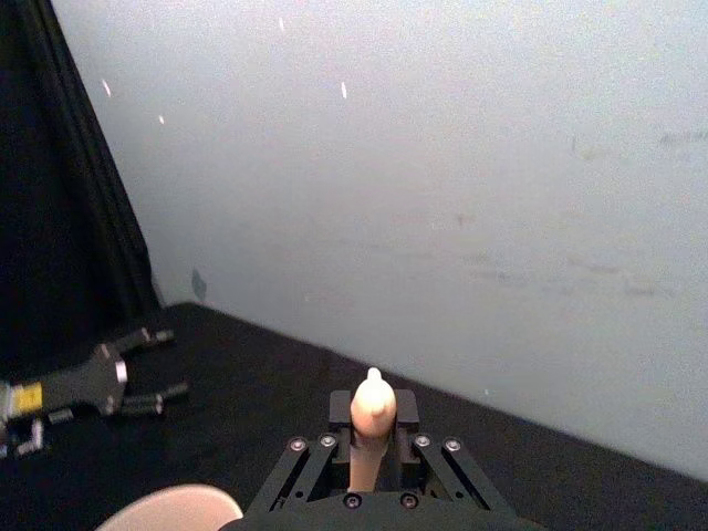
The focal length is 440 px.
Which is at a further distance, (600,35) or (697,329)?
(697,329)

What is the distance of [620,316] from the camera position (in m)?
0.367

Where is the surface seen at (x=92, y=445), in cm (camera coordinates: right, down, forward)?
(-32.2, 22.3, 53.6)

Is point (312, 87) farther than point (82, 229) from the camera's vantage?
No

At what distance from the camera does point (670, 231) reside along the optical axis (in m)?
0.321

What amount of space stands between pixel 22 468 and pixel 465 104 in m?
0.638

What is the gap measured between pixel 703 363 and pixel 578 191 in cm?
16.5

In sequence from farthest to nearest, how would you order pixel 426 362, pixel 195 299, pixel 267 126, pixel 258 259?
pixel 195 299 → pixel 258 259 → pixel 267 126 → pixel 426 362

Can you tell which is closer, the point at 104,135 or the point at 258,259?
the point at 258,259

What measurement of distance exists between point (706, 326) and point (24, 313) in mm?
1096

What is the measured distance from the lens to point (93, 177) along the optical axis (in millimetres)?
920

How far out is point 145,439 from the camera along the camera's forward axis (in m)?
0.532

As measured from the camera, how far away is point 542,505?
36.7cm

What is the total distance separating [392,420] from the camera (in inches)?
5.85

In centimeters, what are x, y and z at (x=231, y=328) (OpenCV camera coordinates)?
(-21.5, 11.1, 77.9)

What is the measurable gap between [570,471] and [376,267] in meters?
0.289

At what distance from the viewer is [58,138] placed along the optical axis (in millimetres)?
889

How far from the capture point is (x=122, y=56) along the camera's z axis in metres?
0.760

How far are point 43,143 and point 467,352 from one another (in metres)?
0.916

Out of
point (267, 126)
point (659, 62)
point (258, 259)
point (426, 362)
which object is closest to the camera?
point (659, 62)

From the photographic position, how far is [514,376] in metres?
0.460

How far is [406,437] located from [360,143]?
0.395 m

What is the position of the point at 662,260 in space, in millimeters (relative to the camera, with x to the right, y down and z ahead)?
(238, -4, 331)
